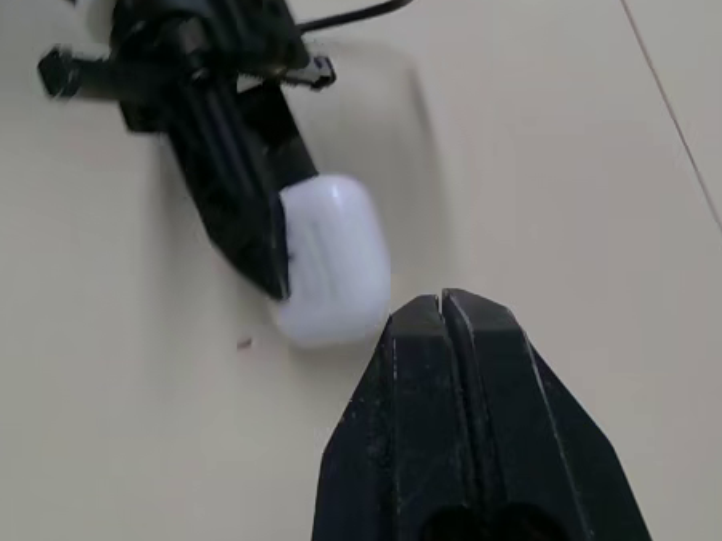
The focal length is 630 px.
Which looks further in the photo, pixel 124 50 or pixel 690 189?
pixel 690 189

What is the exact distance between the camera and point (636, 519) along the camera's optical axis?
0.06m

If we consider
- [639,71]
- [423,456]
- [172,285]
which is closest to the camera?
[423,456]

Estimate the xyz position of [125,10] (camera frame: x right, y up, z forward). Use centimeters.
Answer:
(-7.1, 7.9, 18.8)

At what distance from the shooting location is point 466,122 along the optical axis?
297 millimetres

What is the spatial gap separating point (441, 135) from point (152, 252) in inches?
5.47

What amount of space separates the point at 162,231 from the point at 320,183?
0.263ft

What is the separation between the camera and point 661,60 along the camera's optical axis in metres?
0.34

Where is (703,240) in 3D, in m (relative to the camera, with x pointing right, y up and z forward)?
(0.164, 0.014, 0.287)

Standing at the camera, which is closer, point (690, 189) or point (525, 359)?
point (525, 359)

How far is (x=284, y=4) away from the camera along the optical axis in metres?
0.21

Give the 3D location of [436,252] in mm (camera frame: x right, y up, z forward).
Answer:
(32, 8, 262)

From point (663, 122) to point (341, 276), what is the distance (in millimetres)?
226

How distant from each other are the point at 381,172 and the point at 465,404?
0.704 feet

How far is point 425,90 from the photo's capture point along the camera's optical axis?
301 millimetres

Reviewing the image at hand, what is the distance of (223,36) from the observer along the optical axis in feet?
0.61

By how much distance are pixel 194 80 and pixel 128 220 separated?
80mm

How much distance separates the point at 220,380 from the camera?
22.4 centimetres

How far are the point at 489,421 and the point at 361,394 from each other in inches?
0.61

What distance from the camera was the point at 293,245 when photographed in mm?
195

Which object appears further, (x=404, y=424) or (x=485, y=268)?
(x=485, y=268)

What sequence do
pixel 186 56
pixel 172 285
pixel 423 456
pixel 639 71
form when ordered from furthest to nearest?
pixel 639 71 > pixel 172 285 > pixel 186 56 > pixel 423 456

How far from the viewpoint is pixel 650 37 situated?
350 millimetres
